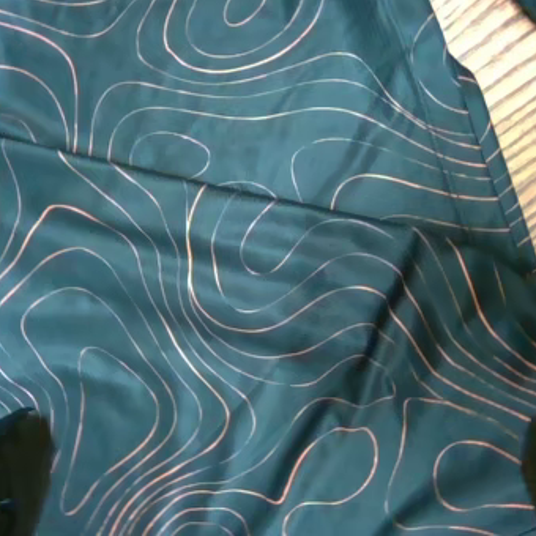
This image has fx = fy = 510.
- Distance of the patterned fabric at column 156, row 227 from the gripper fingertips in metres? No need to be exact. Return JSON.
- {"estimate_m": 0.20}
